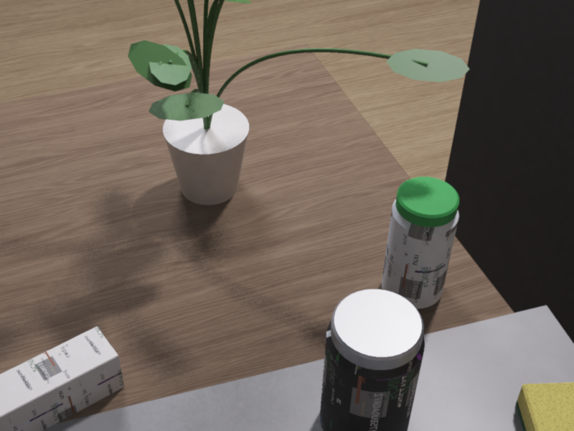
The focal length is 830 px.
Of the jar near [372, 363] and point [213, 192], nearest the camera position is the jar near [372, 363].
The camera is separated from point [394, 423] by 655 millimeters.
Looking through the camera, point [220, 125] is about 882 millimeters away.
Measured from the camera, point [380, 320] is 622 millimeters away.
The jar near [372, 363] lies at a distance from point [346, 266] of about 253 millimeters.
